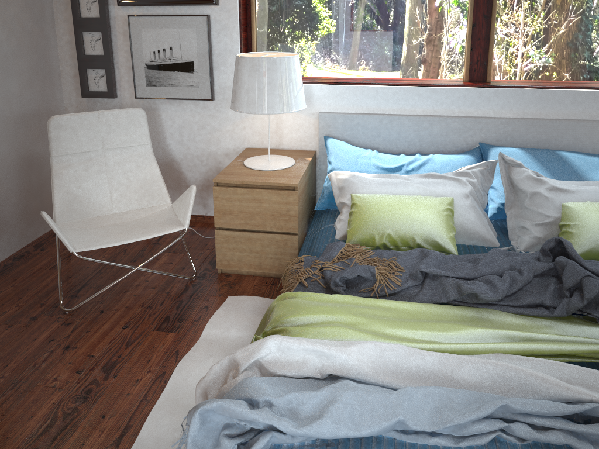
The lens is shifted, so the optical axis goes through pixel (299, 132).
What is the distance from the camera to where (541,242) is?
2191 millimetres

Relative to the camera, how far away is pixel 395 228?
2.16 meters

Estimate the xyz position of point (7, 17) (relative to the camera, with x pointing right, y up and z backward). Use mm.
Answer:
(-1579, 618, -2763)

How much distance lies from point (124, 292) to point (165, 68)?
4.27ft

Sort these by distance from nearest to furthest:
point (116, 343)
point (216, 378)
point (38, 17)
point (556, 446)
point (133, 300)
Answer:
point (556, 446)
point (216, 378)
point (116, 343)
point (133, 300)
point (38, 17)

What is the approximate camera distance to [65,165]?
2.66 meters

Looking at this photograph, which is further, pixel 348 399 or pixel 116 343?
pixel 116 343

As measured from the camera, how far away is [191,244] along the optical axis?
2968mm

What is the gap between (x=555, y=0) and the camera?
2.77 m

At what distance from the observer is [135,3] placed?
2996mm

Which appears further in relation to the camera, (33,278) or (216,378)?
(33,278)

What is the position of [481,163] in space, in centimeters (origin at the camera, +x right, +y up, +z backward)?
(89, -15, -250)

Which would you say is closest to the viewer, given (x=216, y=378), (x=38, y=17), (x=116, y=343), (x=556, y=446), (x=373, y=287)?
(x=556, y=446)

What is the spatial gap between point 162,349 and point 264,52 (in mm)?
1553

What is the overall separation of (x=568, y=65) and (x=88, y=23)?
2786 mm

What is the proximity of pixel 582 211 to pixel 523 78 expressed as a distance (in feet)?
3.20

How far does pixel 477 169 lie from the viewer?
2476 mm

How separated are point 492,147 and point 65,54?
8.53 ft

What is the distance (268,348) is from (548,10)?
235 centimetres

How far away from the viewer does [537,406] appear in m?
1.23

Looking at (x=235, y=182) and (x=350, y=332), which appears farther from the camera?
(x=235, y=182)

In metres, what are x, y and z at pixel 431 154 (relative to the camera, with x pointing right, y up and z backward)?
(0.72, -0.12, -2.77)

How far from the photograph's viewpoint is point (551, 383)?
1294 millimetres
